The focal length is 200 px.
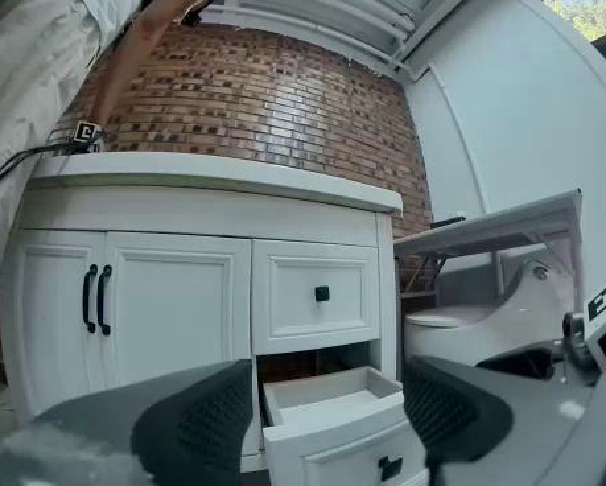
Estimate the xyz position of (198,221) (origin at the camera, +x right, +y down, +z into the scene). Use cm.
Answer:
(-19.7, -4.2, 35.8)

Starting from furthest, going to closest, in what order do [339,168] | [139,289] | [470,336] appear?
[339,168] > [470,336] > [139,289]

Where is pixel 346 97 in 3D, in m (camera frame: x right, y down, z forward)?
(0.256, -0.926, 1.089)

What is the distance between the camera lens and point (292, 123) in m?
0.954

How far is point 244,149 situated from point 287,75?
0.611 meters

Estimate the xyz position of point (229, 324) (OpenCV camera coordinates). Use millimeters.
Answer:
(-136, 146, 337)

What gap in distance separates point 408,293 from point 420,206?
56.2 centimetres

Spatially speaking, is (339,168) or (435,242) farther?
(339,168)

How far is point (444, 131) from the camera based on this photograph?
998mm

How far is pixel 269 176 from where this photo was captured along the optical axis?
37.6cm

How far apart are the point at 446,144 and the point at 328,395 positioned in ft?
4.627

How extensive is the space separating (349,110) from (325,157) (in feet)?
1.383

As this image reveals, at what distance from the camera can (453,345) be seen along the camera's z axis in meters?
0.498

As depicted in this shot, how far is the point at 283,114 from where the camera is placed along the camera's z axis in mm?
950

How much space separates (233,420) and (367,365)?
47.4 cm

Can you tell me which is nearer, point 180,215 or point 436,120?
point 180,215

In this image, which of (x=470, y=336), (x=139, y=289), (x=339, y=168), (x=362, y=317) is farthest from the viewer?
(x=339, y=168)

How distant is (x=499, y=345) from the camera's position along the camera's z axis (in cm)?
38.9

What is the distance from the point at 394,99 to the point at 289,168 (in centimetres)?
140.3

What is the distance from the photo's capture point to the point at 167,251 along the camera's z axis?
332 mm

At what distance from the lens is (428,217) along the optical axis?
1.074 m

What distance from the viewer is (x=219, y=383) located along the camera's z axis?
0.063 m

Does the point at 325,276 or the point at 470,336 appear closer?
the point at 325,276
